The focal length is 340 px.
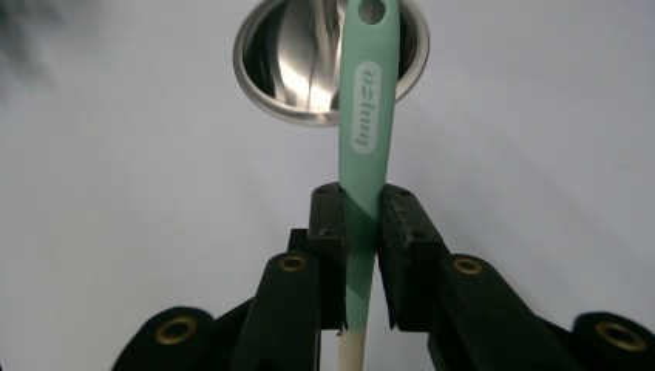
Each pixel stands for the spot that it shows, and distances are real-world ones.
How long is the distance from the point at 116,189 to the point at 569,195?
0.288 metres

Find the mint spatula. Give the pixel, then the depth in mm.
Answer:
(366, 139), 86 mm

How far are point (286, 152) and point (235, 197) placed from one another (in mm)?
44

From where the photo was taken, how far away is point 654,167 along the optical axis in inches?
7.61

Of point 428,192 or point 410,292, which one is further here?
point 428,192

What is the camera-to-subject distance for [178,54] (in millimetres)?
272

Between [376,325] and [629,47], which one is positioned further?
[629,47]

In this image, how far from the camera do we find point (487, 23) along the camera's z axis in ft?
0.821

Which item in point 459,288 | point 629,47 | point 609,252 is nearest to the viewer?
point 459,288

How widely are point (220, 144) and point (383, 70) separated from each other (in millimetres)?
178

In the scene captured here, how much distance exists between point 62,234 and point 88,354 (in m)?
0.082

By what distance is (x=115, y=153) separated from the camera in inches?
9.52

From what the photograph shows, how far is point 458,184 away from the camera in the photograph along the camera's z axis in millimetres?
204

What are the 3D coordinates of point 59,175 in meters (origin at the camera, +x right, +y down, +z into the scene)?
(-0.194, -0.007, 0.241)

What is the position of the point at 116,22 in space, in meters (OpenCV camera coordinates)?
(-0.187, -0.145, 0.296)

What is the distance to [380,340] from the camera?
17.8cm

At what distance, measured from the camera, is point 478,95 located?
0.742 ft

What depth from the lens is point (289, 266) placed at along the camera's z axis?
70mm
